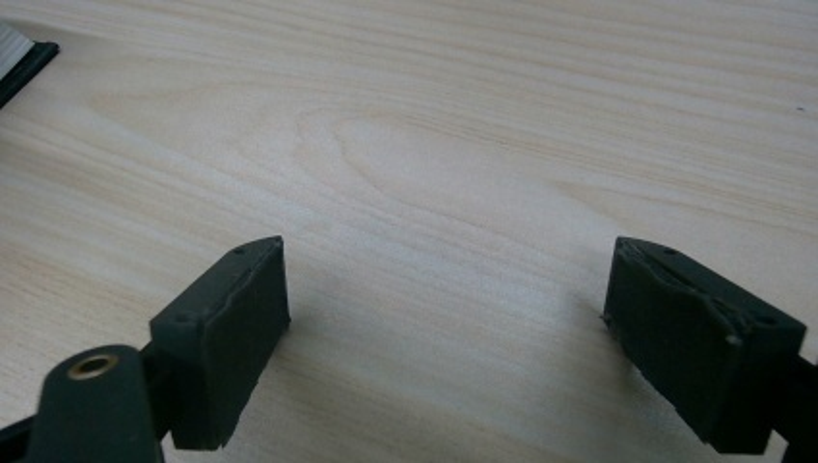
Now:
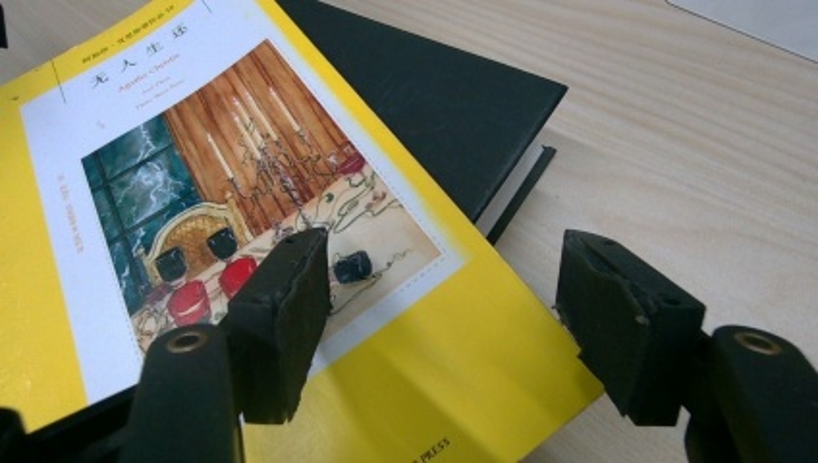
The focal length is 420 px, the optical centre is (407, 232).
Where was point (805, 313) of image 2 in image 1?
[278, 133]
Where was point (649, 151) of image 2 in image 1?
[162, 31]
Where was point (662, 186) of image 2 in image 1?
[169, 57]
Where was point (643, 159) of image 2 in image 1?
[155, 38]
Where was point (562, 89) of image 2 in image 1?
out of view
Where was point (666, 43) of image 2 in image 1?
out of view
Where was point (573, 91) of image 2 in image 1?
out of view
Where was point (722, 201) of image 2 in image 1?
[224, 58]
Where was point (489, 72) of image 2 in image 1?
out of view
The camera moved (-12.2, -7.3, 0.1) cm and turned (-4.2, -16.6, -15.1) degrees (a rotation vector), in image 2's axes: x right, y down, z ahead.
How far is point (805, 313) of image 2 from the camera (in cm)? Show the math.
In image 1: (278, 133)
Lens distortion: small
Corrected for the turn = (278, 133) rotated by (4.2, 16.6, 15.1) degrees = (434, 90)
Shift in x = 434 - 805 = -371 px
Pixels from centre = 434 - 407 = 27 px
Depth = (focal length * move right - pixels from centre * move ahead) / shift = (420 * (-12.2) - 27 * 0.1) / (-371) = (-5124 - 2.7) / (-371) = -5126.7 / (-371) = 13.8 cm
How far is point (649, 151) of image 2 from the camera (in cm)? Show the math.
In image 1: (162, 31)
Lens distortion: small
Corrected for the turn = (162, 31) rotated by (4.2, 16.6, 15.1) degrees = (356, -25)
Shift in x = 356 - 649 = -293 px
Pixels from centre = 356 - 407 = -51 px
Depth = (focal length * move right - pixels from centre * move ahead) / shift = (420 * (-12.2) - (-51) * 0.1) / (-293) = (-5124 - (-5.1)) / (-293) = -5118.9 / (-293) = 17.5 cm
